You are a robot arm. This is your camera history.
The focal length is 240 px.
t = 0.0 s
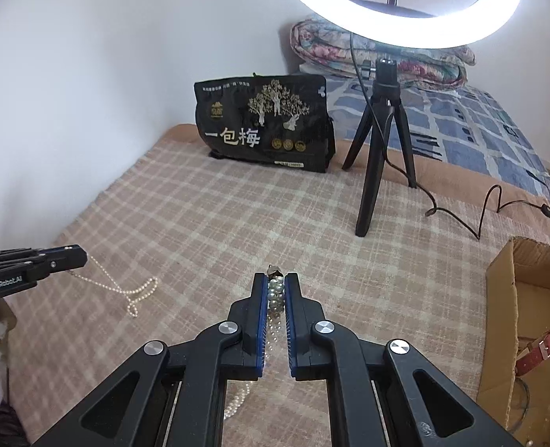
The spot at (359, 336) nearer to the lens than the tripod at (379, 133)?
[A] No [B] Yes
B

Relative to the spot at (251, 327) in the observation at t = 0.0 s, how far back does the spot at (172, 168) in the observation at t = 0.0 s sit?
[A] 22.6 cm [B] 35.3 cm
B

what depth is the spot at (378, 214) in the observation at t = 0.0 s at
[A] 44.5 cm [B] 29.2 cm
B

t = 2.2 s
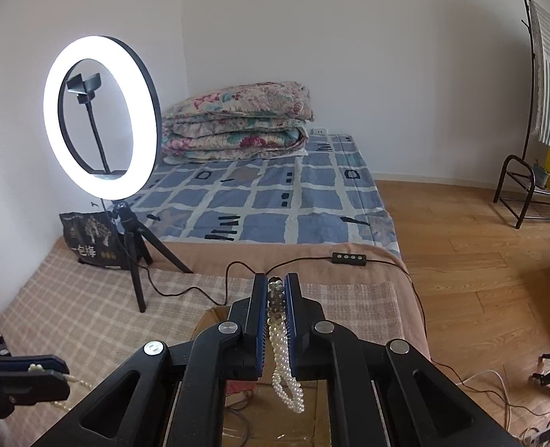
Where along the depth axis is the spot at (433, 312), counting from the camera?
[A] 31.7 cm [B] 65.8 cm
B

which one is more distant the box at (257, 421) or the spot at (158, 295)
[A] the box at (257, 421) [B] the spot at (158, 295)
B

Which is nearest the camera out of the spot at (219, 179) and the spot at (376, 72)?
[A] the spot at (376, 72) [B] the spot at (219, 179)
B

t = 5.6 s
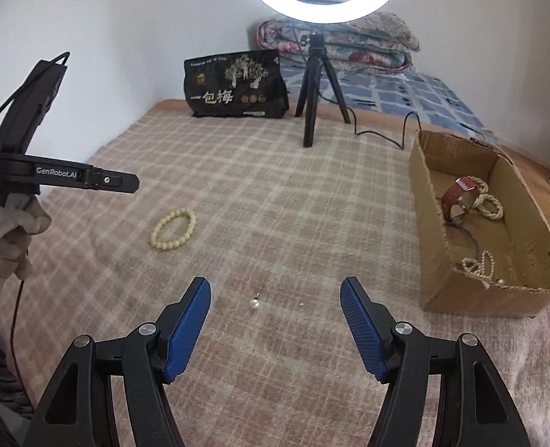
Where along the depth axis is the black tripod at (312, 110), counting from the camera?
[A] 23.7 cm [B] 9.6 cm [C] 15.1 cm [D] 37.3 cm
D

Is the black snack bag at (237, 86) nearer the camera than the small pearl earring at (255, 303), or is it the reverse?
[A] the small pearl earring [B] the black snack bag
A

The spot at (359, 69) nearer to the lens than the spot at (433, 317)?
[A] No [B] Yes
A

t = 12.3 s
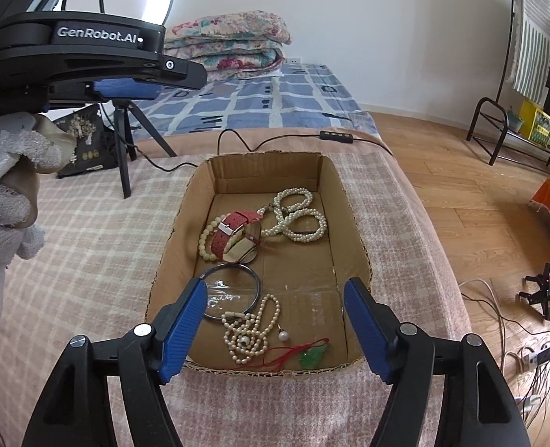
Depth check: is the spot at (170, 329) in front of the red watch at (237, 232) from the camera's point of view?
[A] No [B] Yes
B

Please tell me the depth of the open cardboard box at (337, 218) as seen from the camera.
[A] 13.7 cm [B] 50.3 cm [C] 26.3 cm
C

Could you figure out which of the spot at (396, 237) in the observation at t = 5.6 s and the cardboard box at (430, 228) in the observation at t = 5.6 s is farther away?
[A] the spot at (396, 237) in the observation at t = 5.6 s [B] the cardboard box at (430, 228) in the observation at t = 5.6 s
A

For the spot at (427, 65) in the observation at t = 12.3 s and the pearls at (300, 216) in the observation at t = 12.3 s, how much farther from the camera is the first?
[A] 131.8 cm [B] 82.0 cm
B

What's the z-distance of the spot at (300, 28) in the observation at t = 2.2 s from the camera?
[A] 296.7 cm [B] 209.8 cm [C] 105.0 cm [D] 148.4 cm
C

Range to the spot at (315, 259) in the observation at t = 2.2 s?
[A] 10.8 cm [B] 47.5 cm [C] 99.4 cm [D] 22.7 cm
B

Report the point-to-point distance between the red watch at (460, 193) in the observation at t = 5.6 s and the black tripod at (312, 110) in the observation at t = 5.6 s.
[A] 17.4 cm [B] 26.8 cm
B

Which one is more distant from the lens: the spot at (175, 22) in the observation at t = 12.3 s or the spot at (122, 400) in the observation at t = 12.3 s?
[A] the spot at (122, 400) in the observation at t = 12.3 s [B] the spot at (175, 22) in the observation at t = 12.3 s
B

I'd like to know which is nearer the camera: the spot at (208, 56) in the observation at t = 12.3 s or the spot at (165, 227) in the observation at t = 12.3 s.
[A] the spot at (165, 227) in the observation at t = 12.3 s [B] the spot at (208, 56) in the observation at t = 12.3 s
A

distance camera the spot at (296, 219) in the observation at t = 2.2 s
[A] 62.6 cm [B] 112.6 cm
A

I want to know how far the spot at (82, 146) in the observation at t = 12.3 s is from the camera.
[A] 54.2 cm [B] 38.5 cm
B

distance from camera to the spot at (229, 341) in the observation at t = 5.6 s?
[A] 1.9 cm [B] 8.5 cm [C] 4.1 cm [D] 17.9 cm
D

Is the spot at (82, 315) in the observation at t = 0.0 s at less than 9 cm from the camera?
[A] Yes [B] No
B

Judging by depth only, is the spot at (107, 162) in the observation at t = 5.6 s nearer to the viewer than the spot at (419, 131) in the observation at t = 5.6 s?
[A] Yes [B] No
B

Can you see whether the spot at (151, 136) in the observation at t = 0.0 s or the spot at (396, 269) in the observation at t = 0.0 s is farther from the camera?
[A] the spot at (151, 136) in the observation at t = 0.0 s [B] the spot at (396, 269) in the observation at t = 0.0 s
A

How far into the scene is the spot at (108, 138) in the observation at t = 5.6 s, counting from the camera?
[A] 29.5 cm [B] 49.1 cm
B

